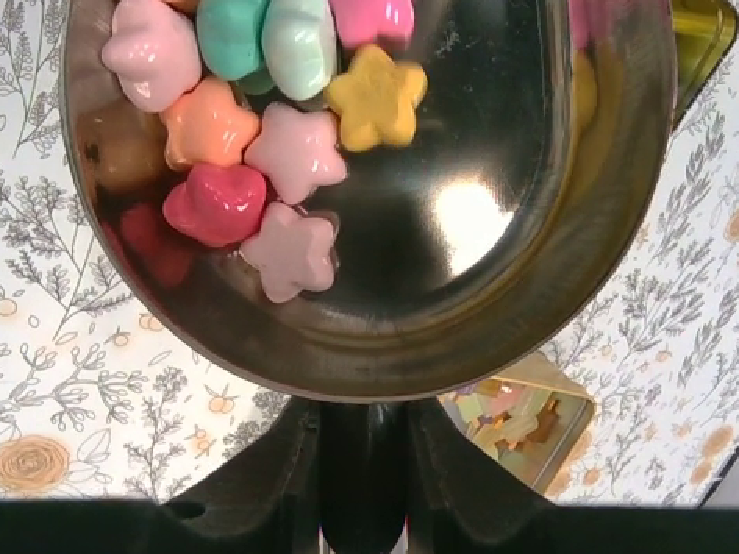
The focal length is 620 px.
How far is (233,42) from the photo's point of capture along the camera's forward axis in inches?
4.29

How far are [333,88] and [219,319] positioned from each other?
0.047 meters

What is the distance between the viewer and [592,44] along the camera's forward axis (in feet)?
0.408

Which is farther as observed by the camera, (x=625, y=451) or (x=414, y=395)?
(x=625, y=451)

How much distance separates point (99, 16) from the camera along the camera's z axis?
0.111 m

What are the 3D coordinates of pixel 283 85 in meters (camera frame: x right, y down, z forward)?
(-0.015, -0.034, 0.112)

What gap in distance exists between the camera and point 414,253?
12.8cm

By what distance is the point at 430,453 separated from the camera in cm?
9.4

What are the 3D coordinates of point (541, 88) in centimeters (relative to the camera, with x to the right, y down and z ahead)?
(3.5, -3.9, 12.8)

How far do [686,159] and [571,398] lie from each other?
18.1 cm

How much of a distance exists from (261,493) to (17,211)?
250mm

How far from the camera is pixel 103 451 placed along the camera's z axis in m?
0.342

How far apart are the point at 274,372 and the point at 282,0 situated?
6.4cm

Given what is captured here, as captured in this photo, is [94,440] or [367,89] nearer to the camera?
[367,89]

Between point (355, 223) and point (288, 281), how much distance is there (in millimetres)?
18

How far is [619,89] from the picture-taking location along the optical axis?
4.78 inches

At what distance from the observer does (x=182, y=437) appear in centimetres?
35.8

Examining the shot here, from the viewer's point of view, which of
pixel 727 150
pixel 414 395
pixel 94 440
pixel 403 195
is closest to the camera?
pixel 414 395

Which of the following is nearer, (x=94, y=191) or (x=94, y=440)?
(x=94, y=191)

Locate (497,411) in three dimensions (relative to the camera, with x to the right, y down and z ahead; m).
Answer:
(0.091, 0.096, 0.432)

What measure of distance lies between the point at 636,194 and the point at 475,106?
3.6 centimetres

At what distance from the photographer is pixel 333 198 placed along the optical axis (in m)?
0.122

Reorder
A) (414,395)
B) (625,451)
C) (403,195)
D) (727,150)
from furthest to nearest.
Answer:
(625,451) → (727,150) → (403,195) → (414,395)
